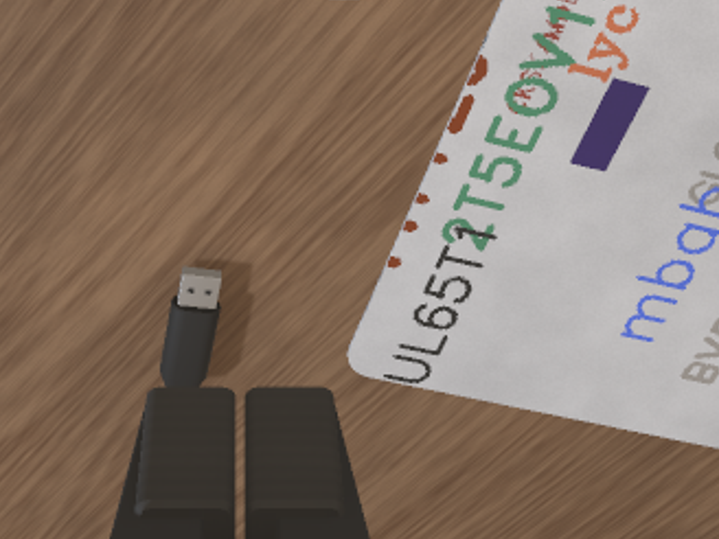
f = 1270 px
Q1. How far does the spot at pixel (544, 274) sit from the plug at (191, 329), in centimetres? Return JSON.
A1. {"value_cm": 11.2}

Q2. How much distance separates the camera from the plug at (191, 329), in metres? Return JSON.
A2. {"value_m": 0.393}

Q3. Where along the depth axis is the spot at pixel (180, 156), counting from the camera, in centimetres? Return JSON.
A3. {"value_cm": 36.6}

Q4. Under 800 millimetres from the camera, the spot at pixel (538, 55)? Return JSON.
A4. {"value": true}

